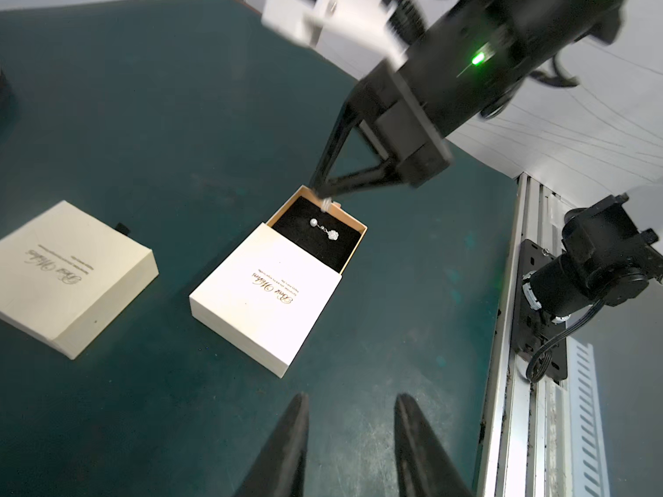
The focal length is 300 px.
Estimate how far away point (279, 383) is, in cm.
24.1
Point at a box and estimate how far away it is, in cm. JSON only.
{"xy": [262, 297], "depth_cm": 23.7}
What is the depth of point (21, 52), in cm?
33.7
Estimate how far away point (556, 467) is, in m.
0.278
